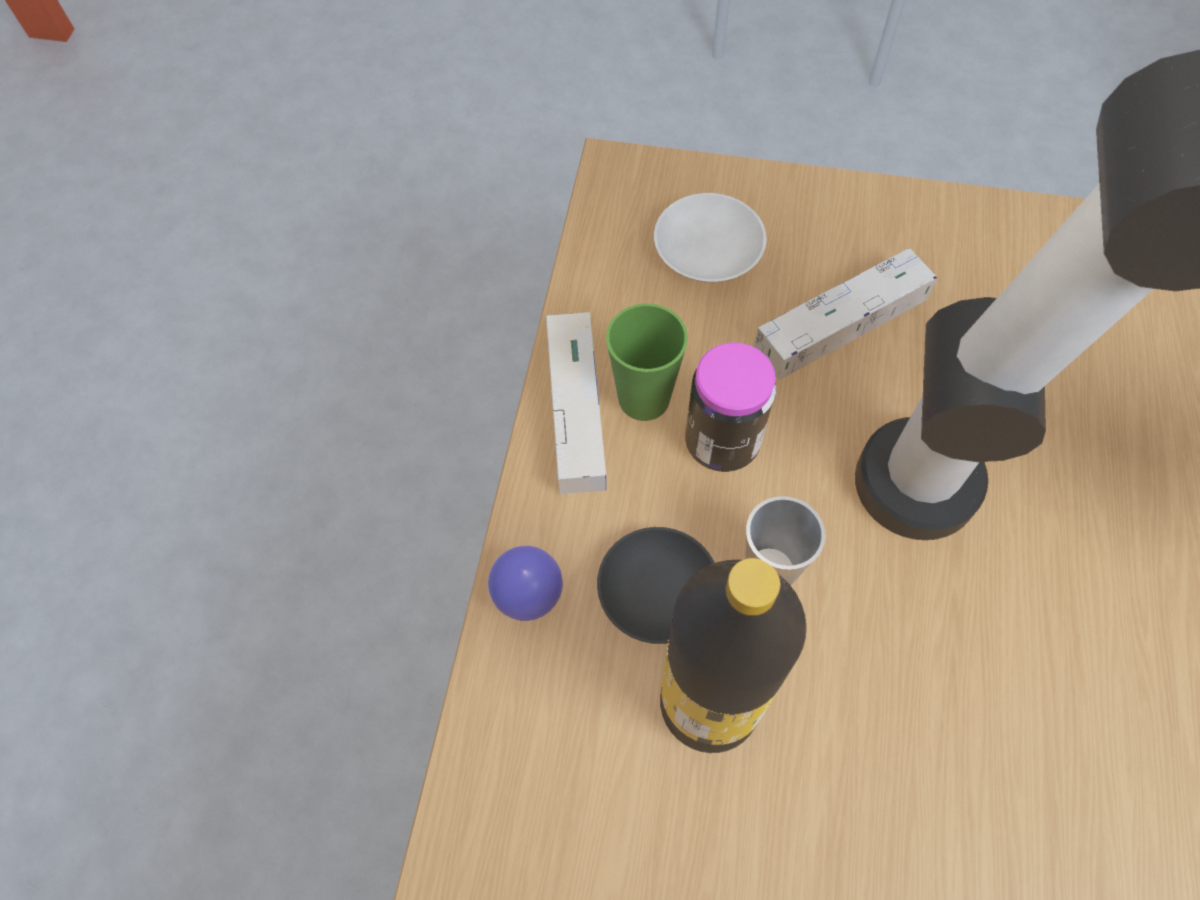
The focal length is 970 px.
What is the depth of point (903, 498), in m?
0.892
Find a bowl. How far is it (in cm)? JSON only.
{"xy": [710, 237], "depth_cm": 107.4}
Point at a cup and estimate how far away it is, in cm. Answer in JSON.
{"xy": [646, 348], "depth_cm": 95.5}
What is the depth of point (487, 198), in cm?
216.1
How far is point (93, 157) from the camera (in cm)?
223.8
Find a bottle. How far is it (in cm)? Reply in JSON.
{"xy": [729, 652], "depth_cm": 60.2}
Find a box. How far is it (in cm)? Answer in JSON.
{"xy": [844, 312], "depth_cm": 98.1}
